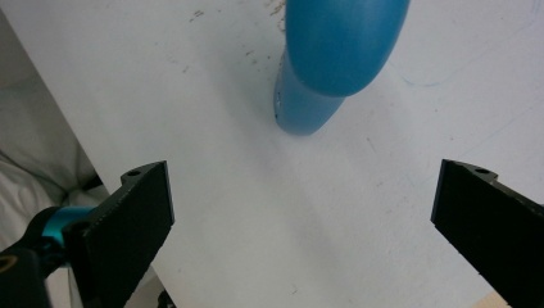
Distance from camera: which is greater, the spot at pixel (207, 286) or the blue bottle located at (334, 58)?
The spot at pixel (207, 286), by depth.
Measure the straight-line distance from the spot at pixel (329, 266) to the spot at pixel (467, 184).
I'd say 20.5 cm.
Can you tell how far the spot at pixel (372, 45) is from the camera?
It's about 11.2 cm away.
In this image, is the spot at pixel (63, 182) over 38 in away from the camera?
no
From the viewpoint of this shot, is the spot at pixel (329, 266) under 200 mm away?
no
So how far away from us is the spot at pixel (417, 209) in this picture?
Depth: 26.9 cm.
